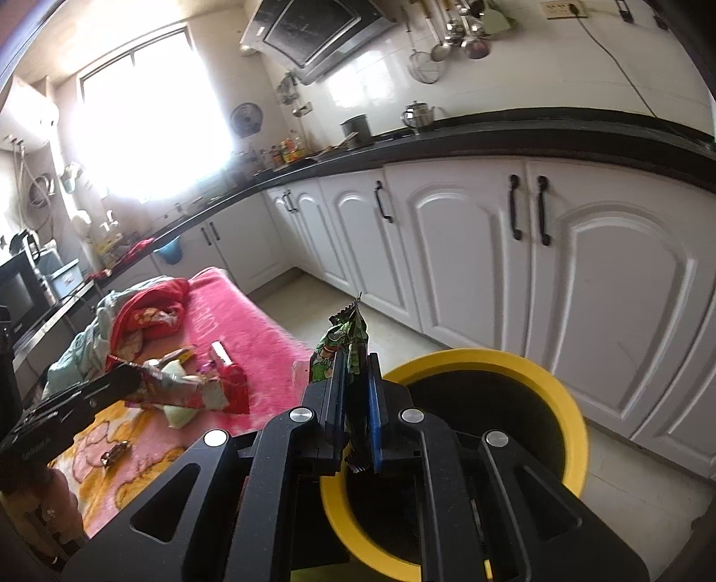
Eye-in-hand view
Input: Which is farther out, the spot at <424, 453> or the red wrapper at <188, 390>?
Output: Probably the red wrapper at <188, 390>.
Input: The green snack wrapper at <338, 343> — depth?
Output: Looks like 125 millimeters.
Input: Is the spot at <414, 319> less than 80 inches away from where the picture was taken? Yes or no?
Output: yes
